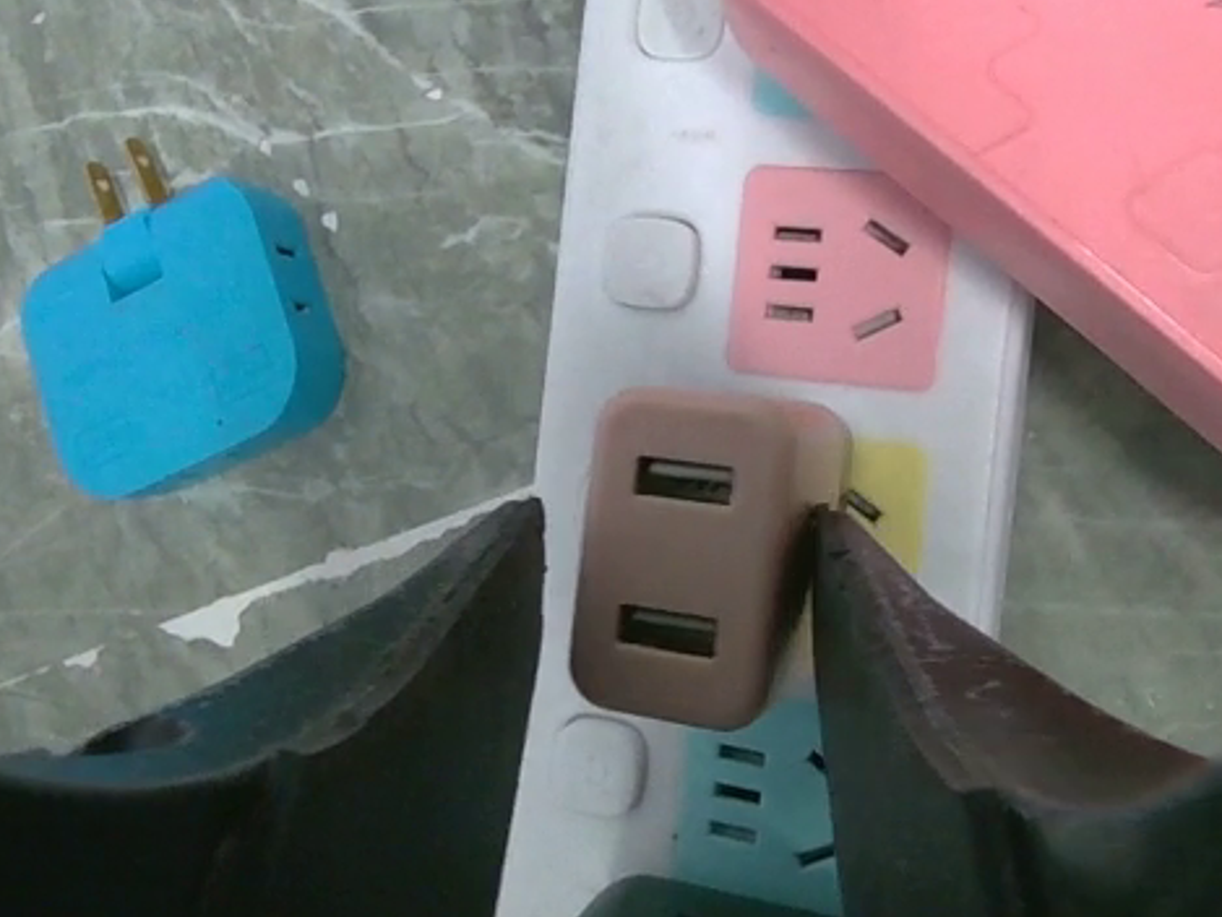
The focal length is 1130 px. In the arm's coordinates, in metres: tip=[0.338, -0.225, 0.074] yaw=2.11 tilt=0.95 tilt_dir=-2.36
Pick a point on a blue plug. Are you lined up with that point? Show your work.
Blue plug: pixel (181, 337)
Going straight down, the gripper lands at: (680, 503)
Gap right in the picture ≈ -0.128 m
Gap up in the picture ≈ 0.026 m
Picture right, in the arm's axes = (cos(yaw), sin(yaw)) = (cos(2.11), sin(2.11)) = (-0.513, 0.858)
Picture up, in the arm's axes = (-sin(yaw), cos(yaw)) = (-0.858, -0.513)
Move = gap right × picture right + gap up × picture up = -0.128 × (-0.513, 0.858) + 0.026 × (-0.858, -0.513) = (0.043, -0.123) m
New position = tip + move = (0.338, -0.225) + (0.043, -0.123) = (0.381, -0.348) m
Distance to move = √(0.043² + (-0.123)²) = 0.130 m
Lined up (within 0.02 m)? 0.130 ≥ 0.02, so no
